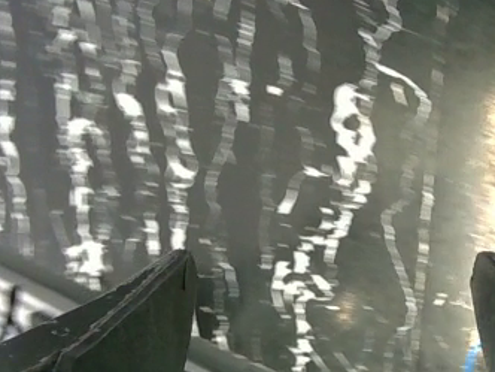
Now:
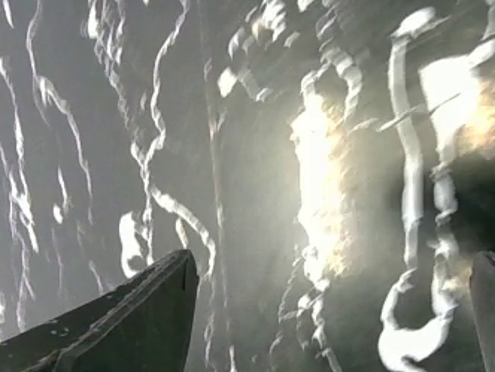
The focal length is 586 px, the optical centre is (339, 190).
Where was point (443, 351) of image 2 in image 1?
out of view
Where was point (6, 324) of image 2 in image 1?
[193, 187]
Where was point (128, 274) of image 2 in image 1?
[339, 129]
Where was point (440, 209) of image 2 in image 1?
out of view
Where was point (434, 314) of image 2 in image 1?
out of view
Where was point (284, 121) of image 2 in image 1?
out of view
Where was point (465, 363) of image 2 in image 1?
out of view
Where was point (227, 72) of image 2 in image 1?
out of view
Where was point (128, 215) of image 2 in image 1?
[349, 83]
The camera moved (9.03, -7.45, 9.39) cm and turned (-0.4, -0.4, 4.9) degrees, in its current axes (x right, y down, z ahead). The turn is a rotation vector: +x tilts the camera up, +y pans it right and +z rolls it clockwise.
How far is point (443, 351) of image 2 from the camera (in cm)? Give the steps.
Match in image 1: out of view, so can't triangulate
Depth by eye ≈ 16.6 cm
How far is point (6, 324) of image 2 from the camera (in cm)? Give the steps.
Match in image 1: (193, 187)
Lens distortion: small
Without the rotation = (193, 187) rotated by (0.4, 0.4, -4.9) degrees = (197, 195)
Disparity in x = 197 − 6 = 191 px
Pixels from centre = 197 − 339 = -142 px
Depth = (focal length × move right − pixels from centre × move ahead) ÷ disparity = (586 × 9.03 − (-142) × 9.39) ÷ 191 = (5291.58 − (-1333.38)) ÷ 191 = 6624.96 ÷ 191 = 34.7 cm
